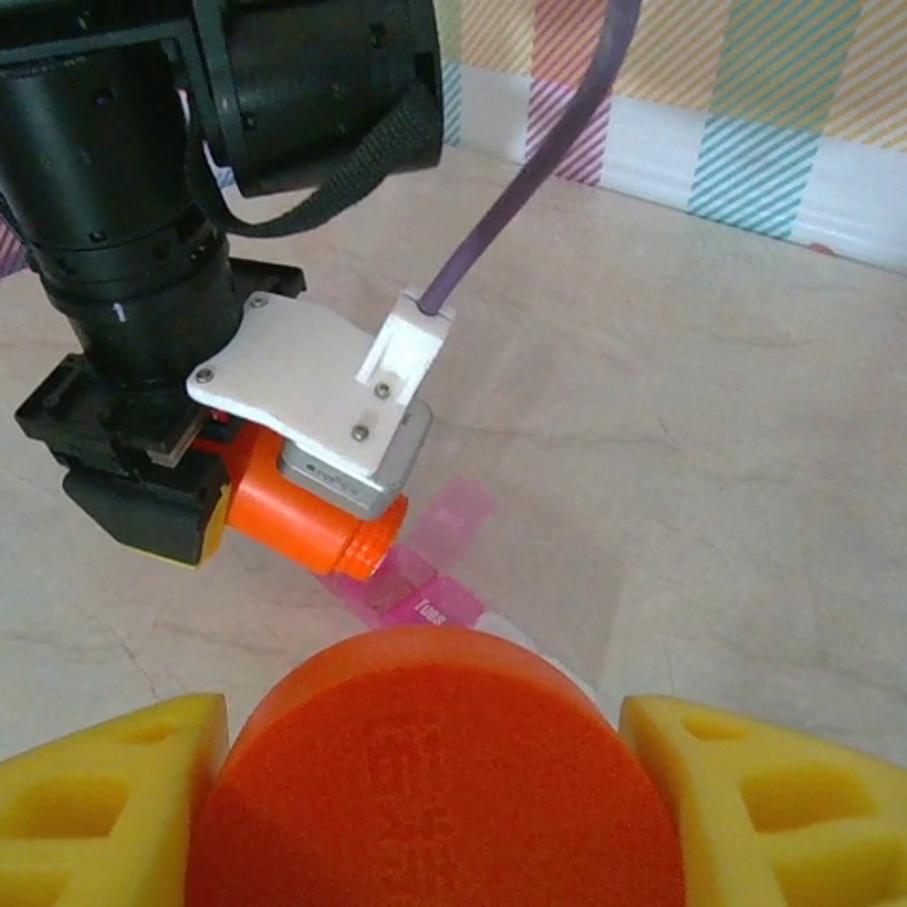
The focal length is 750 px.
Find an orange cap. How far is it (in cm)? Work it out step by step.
Position in the image: (424, 764)
Endpoints: (225, 766), (639, 766)
Apparent size = 639 − 225 = 414 px
Physical size ≈ 3.9 cm
Distance from the camera = focal length × physical size ÷ apparent size = 750 × 3.9 ÷ 414 = 7.1 cm
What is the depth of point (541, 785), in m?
0.070
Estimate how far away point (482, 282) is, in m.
0.563
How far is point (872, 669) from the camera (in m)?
0.304
